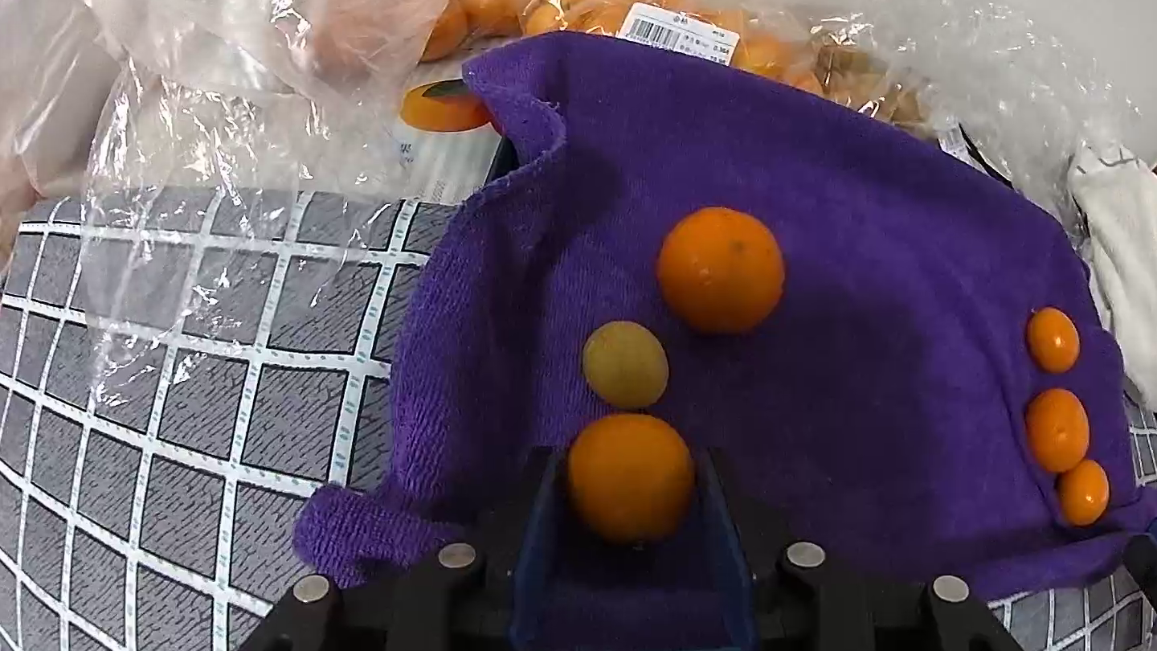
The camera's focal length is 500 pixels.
**Edge to edge, how wide is the larger orange at x=720, y=270 in cm? Reply in plain English.**
4.1 cm, roughly.

**Say how far the small orange at x=629, y=476 is from the purple towel at x=863, y=292. I need it in cm. Reply in plain English.**
roughly 13.8 cm

**Looking at this photo, what's the depth of the yellowish-green fruit in cm? Reply in plain English.**
The camera is 13.3 cm from the yellowish-green fruit.

